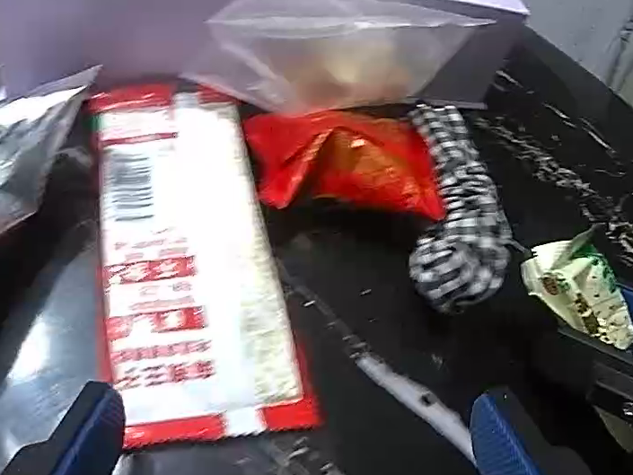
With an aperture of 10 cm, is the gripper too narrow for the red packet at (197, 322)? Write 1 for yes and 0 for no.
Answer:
0
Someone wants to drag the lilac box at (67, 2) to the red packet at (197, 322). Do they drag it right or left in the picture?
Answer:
right
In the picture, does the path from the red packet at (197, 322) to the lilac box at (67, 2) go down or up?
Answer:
up
